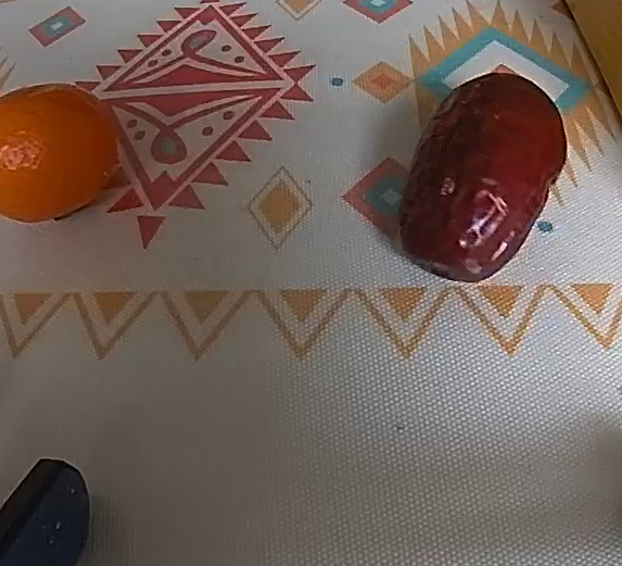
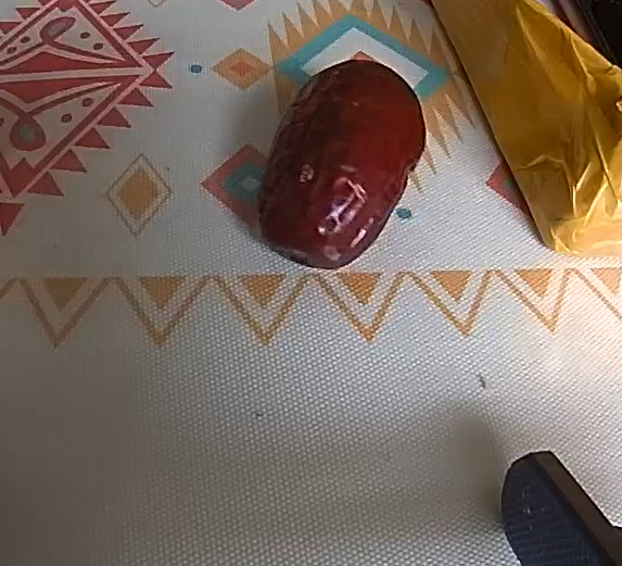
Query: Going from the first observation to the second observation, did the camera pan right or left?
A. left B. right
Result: B. right
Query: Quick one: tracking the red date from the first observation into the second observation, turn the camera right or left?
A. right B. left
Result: B. left
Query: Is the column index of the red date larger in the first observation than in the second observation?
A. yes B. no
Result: A. yes
